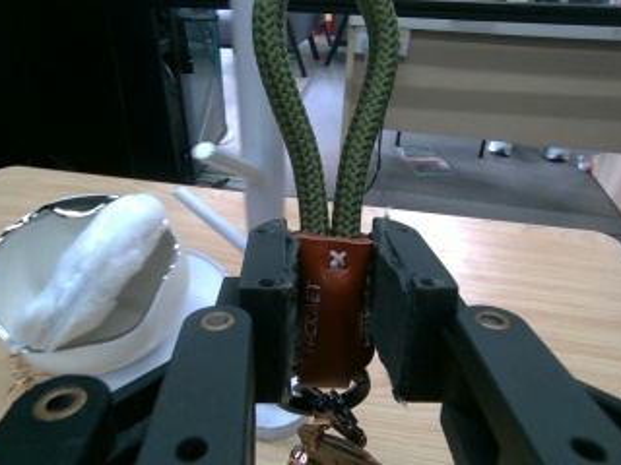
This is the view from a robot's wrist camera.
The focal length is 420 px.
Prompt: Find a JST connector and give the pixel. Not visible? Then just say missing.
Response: missing

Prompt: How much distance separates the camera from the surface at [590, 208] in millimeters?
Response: 1774 mm

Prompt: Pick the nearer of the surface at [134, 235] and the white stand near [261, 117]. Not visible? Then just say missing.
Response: the white stand near [261, 117]

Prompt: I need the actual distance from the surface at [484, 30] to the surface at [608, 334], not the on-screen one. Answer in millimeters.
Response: 1233 mm

